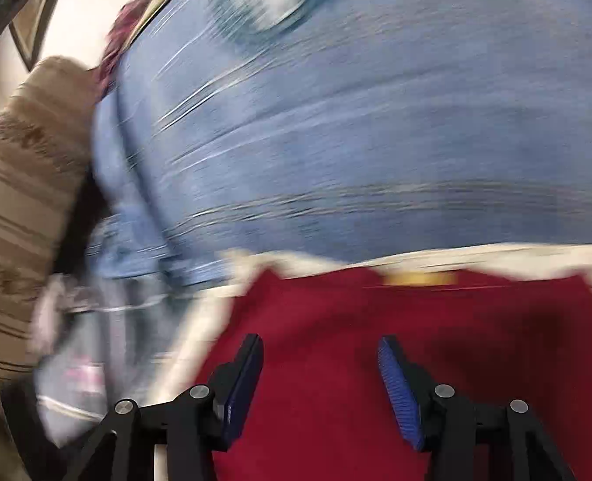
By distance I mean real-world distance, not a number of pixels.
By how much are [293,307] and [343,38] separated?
0.825 feet

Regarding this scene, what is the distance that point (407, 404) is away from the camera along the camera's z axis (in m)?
0.07

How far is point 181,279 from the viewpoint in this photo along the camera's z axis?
43.7 centimetres

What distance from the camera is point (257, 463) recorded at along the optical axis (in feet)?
0.48

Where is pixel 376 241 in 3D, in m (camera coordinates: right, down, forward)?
(0.086, 0.000, 0.279)

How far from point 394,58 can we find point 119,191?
0.54 metres

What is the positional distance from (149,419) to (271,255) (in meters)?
0.26

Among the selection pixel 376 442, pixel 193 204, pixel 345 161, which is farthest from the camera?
pixel 193 204

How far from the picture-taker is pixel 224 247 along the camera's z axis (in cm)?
42.1

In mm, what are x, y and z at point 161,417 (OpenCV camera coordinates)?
(-43, 53, 62)

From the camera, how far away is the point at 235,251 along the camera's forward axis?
1.292ft

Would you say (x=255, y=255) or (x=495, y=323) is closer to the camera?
(x=495, y=323)

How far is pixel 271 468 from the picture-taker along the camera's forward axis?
0.14 meters

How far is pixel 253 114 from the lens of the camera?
0.919ft

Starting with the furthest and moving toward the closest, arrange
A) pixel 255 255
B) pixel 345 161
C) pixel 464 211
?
pixel 255 255 > pixel 345 161 > pixel 464 211

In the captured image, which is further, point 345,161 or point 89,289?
point 89,289

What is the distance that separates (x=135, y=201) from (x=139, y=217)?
1.46 inches

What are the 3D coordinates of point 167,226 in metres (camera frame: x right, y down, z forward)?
(-0.230, -0.030, 0.442)

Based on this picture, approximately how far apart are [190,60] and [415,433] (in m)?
0.42

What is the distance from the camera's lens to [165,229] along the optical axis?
44.4cm

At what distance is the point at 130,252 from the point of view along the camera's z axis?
43.0cm

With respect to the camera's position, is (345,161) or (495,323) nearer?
(495,323)

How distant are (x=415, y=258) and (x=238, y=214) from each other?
0.782 ft
